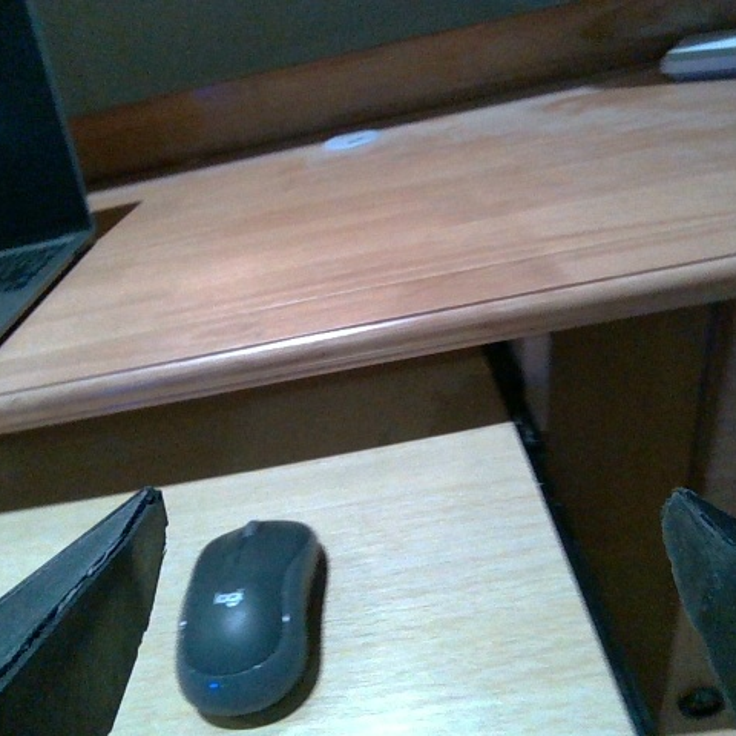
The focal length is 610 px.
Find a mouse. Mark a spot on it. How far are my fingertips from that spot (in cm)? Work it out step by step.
Where the fingertips would meet: at (407, 512), depth: about 10.0 cm
Mouse: at (249, 618), depth: about 23.3 cm
Forward = object depth - fingertip depth = 23.3 - 10.0 = 13.3 cm
Right of the fingertips: about -5.0 cm
Down from the fingertips: about 7.1 cm
Distance = sqrt(forward^2 + right^2 + down^2) = sqrt(13.3^2 + (-5.0)^2 + 7.1^2) = 15.9 cm
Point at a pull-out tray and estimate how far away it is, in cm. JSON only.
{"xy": [430, 650], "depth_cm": 24.2}
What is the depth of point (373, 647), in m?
0.249
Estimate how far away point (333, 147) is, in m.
0.655
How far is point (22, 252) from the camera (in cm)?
52.5
